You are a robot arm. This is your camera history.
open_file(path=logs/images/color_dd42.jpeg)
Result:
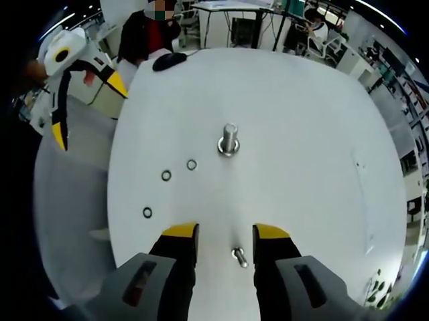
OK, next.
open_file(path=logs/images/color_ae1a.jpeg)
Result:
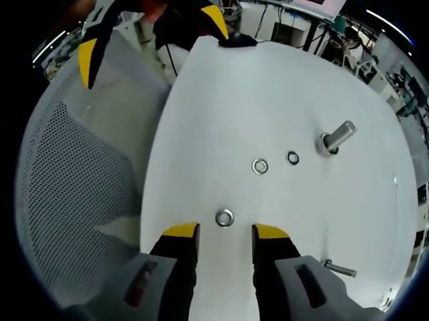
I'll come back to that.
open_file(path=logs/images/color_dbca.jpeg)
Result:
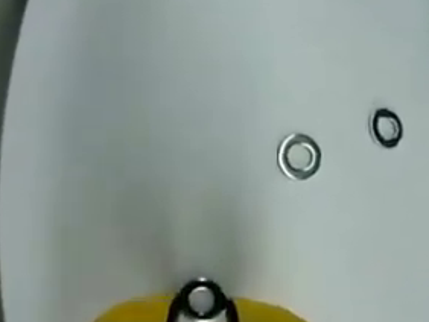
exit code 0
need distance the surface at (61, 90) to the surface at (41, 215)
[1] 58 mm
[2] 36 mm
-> 1
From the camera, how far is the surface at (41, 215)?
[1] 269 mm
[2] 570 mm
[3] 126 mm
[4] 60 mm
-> 3
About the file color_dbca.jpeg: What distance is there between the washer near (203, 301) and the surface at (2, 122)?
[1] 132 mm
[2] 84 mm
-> 1
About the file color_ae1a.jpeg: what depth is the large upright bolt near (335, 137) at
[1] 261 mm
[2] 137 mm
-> 2
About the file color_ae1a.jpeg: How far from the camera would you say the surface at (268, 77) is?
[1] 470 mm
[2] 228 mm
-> 2
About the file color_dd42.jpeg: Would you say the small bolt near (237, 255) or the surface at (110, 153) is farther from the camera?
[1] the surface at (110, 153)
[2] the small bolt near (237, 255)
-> 1
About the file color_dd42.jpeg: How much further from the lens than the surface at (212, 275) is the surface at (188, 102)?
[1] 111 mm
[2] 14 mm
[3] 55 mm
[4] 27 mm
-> 1
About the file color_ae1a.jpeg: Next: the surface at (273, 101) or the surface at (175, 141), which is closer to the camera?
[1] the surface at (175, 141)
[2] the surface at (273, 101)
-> 1
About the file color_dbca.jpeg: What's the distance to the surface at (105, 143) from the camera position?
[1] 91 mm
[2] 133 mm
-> 2
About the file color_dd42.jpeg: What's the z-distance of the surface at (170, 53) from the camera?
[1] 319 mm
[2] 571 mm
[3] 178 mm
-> 1
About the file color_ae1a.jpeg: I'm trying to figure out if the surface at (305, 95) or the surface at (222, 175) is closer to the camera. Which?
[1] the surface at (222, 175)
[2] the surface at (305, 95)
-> 1
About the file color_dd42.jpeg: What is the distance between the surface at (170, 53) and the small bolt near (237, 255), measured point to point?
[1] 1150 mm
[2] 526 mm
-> 2
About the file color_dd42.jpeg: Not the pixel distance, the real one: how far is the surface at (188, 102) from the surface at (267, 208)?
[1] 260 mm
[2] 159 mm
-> 1
